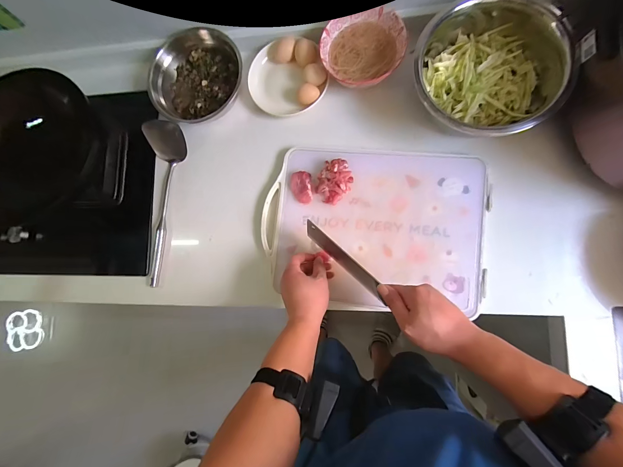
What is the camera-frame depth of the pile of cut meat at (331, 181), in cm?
56.0
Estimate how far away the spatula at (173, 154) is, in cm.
62.6
